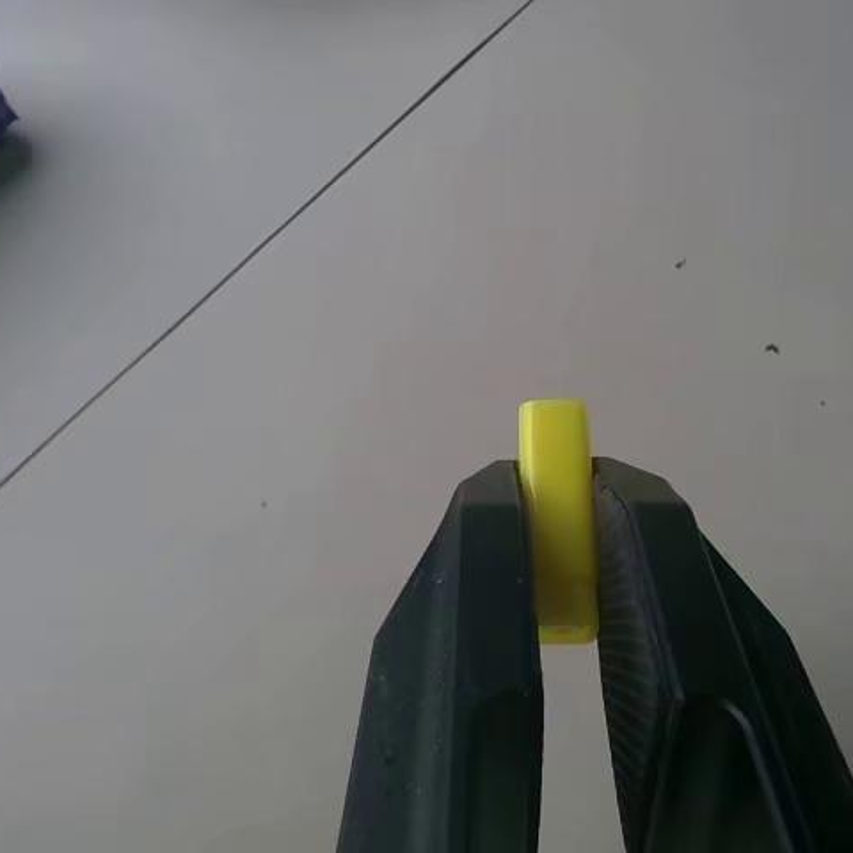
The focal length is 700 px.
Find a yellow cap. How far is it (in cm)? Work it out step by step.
Pixel: (555, 518)
Edge pixels: (549, 401), (570, 643)
Span in pixels = √((570 − 549)² + (643 − 401)²) = 243 px
Physical span ≈ 3.2 cm
Distance from the camera = focal length × physical span ÷ span in pixels = 700 × 3.2 ÷ 243 = 9.2 cm
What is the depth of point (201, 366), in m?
0.186
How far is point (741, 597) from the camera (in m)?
0.069
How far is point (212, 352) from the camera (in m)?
0.188
